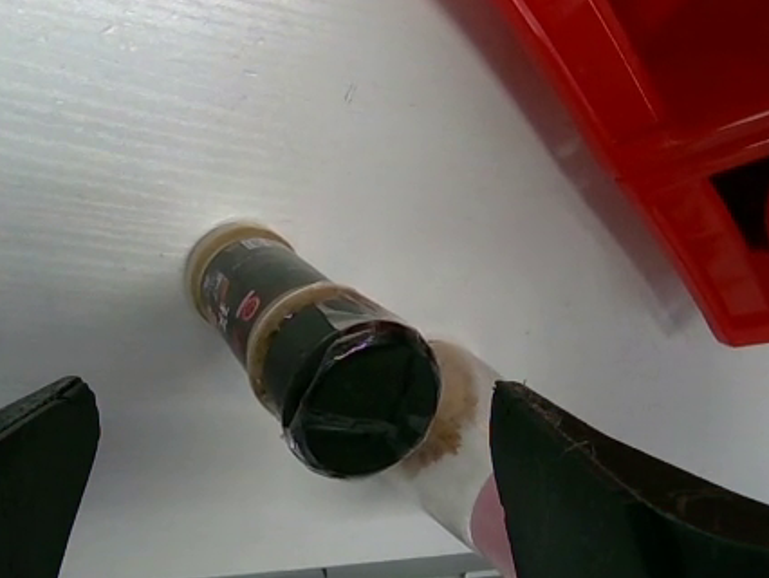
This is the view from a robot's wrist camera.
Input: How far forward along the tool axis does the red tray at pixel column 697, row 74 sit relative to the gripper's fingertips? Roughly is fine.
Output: 0.15 m
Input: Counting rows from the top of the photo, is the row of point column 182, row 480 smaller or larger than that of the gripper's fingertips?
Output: Larger
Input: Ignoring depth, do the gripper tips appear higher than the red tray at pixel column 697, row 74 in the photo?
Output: No
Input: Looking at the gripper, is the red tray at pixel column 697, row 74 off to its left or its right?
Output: Right
